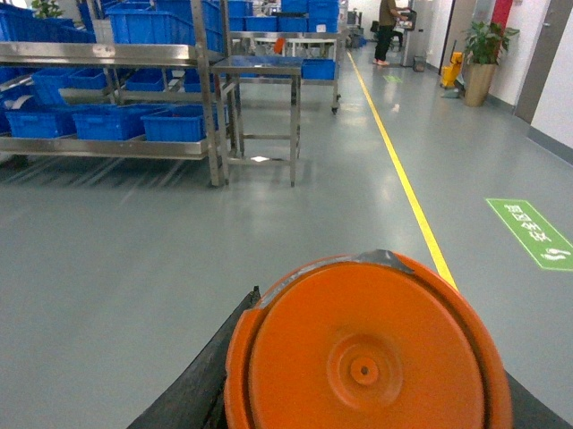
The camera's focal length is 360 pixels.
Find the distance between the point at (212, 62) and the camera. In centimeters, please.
Estimated at 229.1 centimeters.
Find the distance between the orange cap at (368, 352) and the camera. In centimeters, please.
Estimated at 6.4 centimeters.
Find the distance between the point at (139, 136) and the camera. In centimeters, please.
Estimated at 235.8 centimeters.
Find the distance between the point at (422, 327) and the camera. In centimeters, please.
Estimated at 6.4 centimeters.
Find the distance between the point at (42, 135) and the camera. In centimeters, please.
Estimated at 232.8 centimeters.
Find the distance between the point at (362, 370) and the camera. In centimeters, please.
Estimated at 6.5 centimeters.
